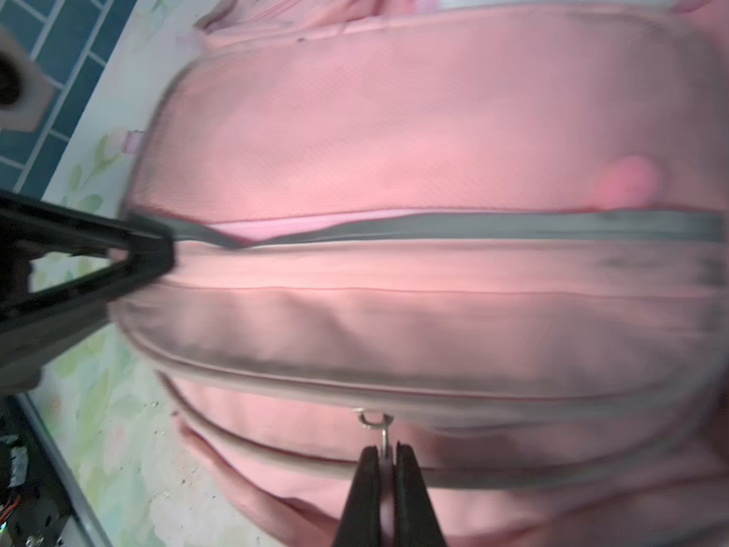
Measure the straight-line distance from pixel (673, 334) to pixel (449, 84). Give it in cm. 10.9 centimetres
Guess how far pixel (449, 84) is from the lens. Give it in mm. 119 millimetres
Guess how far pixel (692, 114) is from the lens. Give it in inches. 3.8 inches
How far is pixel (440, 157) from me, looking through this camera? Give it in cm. 10.9 centimetres
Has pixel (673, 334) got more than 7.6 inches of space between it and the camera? no
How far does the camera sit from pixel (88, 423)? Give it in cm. 33.2 centimetres
